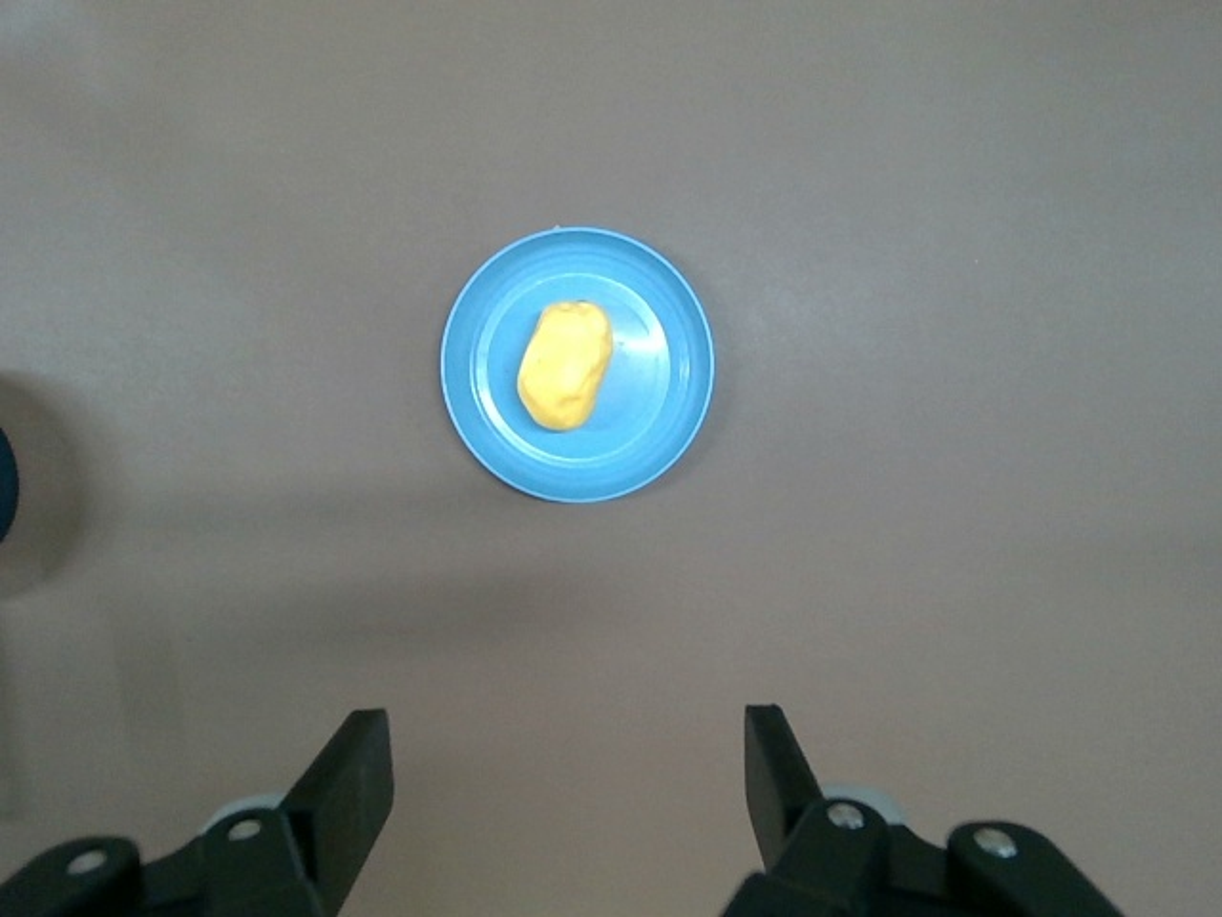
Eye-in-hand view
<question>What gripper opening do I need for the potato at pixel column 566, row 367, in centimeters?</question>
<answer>Around 5.6 centimeters.</answer>
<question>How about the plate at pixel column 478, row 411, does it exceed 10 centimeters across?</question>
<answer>Yes.</answer>
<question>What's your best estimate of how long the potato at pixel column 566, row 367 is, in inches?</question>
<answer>Around 3.5 inches.</answer>
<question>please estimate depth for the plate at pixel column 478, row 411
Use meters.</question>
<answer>Around 0.544 meters.</answer>
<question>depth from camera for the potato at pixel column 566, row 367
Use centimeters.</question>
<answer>Around 50.0 centimeters.</answer>
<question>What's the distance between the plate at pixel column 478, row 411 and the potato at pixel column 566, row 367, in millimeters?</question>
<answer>Around 84 millimeters.</answer>
